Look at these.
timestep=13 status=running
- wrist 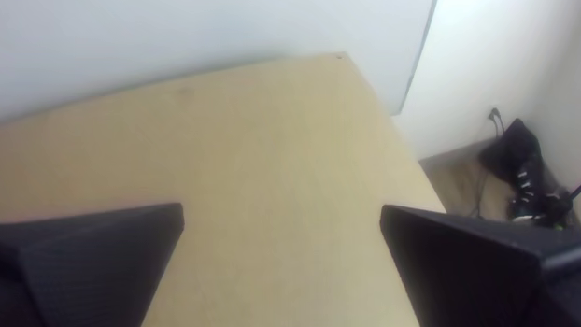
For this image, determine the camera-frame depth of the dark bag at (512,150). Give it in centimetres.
131.0
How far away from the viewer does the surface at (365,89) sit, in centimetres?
52.5
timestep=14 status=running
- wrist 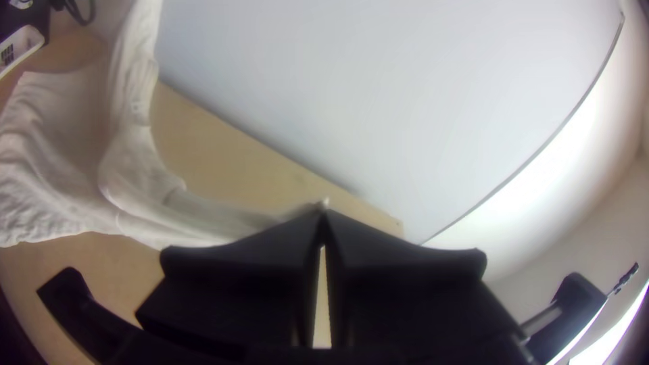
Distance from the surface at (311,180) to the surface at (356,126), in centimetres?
17.7
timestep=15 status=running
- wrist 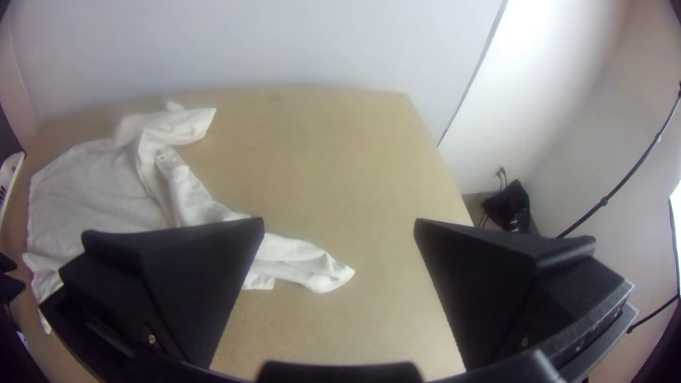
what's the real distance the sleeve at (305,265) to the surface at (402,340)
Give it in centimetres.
15.1
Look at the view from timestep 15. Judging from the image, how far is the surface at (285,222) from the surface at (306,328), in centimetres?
14.0
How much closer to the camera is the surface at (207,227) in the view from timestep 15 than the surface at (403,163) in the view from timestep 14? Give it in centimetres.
55.7
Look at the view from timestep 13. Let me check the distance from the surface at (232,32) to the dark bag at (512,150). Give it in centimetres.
141.8
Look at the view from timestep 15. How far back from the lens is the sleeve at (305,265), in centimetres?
26.5
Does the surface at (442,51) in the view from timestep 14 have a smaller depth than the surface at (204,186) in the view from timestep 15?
no
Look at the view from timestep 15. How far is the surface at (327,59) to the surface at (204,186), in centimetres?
44.0
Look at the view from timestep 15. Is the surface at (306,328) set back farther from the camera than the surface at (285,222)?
no
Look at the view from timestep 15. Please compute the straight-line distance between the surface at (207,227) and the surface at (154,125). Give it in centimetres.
37.1
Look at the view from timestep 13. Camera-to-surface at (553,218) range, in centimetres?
112.9
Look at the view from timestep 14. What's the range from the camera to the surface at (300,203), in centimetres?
45.4
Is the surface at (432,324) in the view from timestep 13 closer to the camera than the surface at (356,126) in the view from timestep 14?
yes
